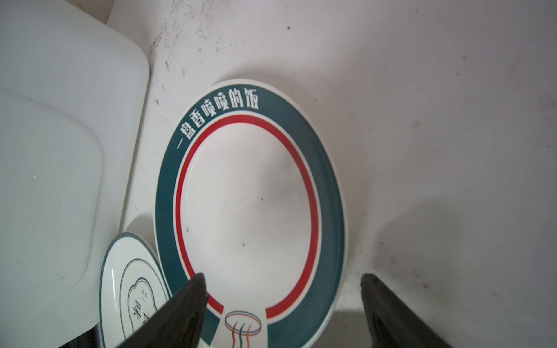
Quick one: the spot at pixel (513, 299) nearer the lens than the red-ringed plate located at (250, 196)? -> yes
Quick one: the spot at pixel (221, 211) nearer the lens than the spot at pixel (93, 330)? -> yes
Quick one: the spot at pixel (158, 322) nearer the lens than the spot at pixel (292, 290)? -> yes
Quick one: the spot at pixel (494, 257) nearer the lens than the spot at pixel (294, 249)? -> yes
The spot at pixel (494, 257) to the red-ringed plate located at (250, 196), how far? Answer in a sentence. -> My estimate is 132 mm.
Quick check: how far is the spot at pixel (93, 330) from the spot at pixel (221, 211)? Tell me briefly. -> Just about 359 mm.
